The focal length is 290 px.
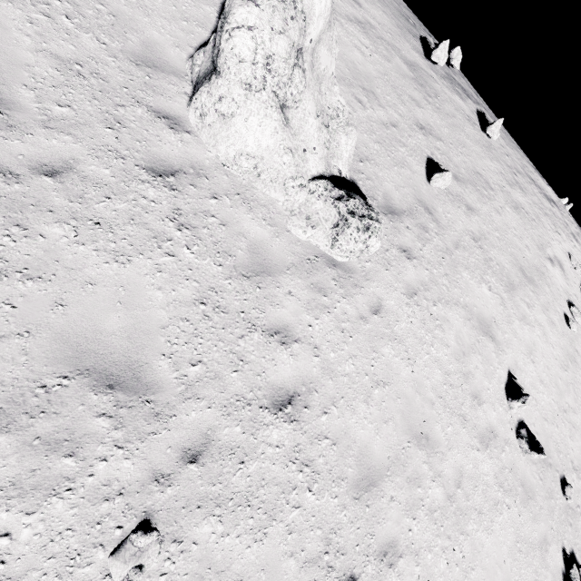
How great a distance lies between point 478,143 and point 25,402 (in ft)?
50.0

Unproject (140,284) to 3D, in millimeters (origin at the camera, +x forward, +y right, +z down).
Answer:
(3963, -2050, -80)

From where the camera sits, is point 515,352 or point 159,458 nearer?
point 159,458

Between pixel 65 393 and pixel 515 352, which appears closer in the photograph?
pixel 65 393

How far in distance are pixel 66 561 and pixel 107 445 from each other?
103cm

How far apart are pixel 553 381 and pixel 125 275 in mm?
13316

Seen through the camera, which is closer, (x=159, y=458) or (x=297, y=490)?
(x=159, y=458)

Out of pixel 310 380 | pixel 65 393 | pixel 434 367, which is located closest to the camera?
pixel 65 393

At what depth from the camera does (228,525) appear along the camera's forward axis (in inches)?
147

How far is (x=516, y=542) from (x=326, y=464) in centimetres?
609

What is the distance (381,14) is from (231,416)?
14.5 m

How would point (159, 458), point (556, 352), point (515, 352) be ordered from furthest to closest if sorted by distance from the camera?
point (556, 352)
point (515, 352)
point (159, 458)

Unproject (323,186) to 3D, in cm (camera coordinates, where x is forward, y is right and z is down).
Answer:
(574, 65, -205)

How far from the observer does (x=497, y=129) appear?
1227 centimetres

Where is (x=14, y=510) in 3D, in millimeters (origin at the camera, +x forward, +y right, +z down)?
(2793, -2658, 2117)

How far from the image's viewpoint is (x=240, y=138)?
5.06 metres

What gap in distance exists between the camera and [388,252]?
23.1 feet

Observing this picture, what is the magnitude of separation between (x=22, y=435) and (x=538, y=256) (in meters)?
16.2

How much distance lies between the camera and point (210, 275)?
14.9 feet

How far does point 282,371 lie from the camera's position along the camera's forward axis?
4.74 metres

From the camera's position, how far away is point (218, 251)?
4.74 m

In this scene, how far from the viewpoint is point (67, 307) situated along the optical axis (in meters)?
3.46

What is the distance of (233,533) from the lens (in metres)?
3.73
